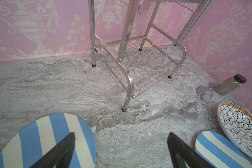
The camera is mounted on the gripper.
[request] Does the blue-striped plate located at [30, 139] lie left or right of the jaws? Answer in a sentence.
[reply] With the gripper as reference, the blue-striped plate located at [30, 139] sits to the left.
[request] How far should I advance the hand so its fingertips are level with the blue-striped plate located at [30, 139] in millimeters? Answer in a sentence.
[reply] In the pointing direction, the distance still to close between the jaws and the blue-striped plate located at [30, 139] is 93 millimeters.
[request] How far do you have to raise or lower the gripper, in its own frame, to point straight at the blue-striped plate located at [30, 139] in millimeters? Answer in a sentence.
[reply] Looking through the wrist camera, the vertical separation between the gripper's forward line and the blue-striped plate located at [30, 139] is 134 millimeters down.
